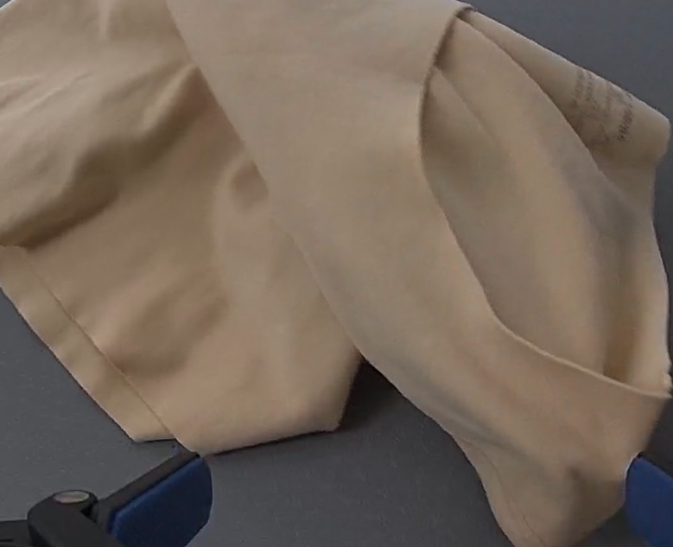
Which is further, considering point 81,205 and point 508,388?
point 81,205

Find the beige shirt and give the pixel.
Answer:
[266,161]

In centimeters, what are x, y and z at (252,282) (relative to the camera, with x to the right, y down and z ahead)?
(-3.8, 0.4, 28.9)

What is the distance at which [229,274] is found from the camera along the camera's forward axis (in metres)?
0.293

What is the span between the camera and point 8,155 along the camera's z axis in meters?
0.314

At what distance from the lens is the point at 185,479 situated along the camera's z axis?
125 mm

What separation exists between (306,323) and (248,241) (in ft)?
0.164

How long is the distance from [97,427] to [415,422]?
0.469 feet

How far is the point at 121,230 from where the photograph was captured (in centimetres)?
30.8

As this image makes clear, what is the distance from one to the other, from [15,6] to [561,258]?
15.12 inches

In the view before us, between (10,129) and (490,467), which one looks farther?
(10,129)

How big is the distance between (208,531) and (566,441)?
0.156 m

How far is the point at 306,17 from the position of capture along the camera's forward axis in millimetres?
235

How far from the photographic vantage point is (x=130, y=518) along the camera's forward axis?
10.4cm

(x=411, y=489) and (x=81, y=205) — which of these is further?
(x=81, y=205)

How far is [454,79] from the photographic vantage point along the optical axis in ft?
0.699

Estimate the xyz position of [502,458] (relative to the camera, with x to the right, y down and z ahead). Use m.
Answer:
(0.052, 0.058, 0.193)

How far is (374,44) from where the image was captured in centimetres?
22.1
